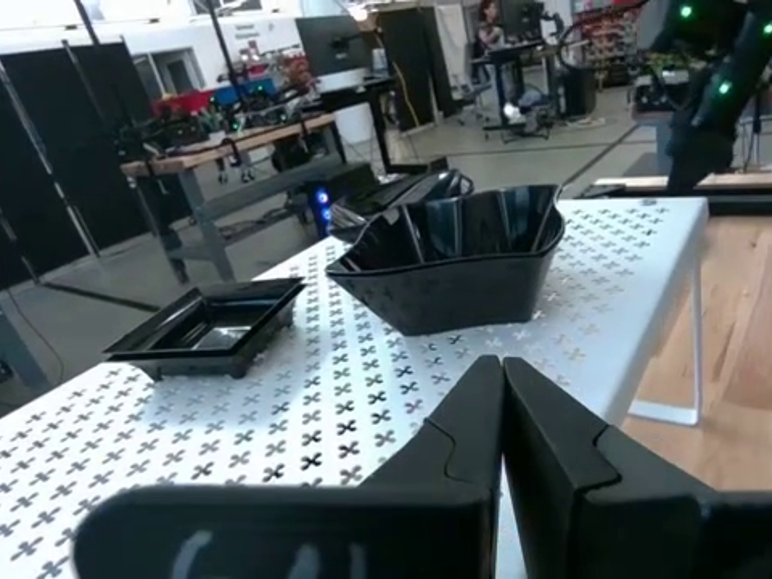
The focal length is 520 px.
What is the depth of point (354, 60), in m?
3.841
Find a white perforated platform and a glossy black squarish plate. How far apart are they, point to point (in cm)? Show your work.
White perforated platform: pixel (301, 425), depth ≈ 17.9 cm
Glossy black squarish plate: pixel (444, 266), depth ≈ 19.2 cm
Gap in the image plane ≈ 7.4 cm
Depth gap = 19.2 - 17.9 = 1.3 cm
Distance = √(gap in the image plane² + depth gap²) = √(7.4² + 1.3²) = 7.5 cm
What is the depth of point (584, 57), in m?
5.164
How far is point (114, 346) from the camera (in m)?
0.219
